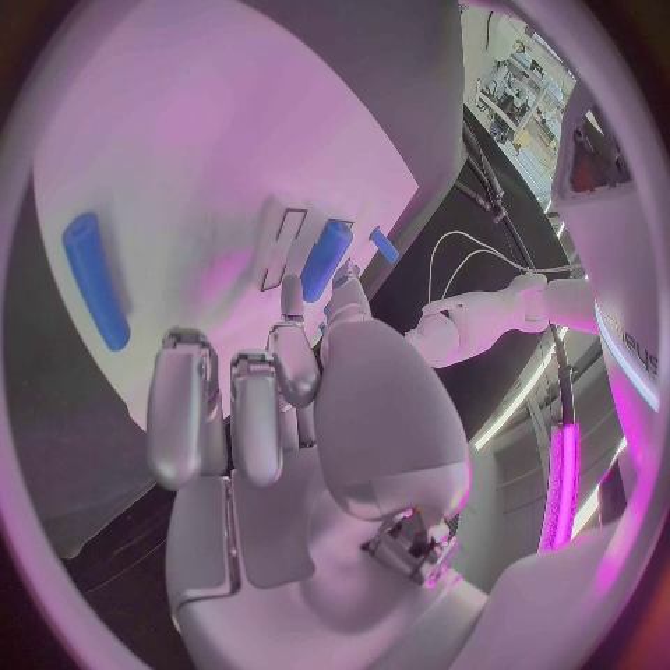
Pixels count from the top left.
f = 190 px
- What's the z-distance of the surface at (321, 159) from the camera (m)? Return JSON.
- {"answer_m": 0.097}
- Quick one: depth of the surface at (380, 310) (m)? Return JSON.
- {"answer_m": 0.791}
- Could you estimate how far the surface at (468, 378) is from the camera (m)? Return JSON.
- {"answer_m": 0.868}
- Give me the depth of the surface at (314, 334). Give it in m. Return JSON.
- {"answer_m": 0.389}
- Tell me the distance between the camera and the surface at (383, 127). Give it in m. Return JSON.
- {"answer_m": 0.110}
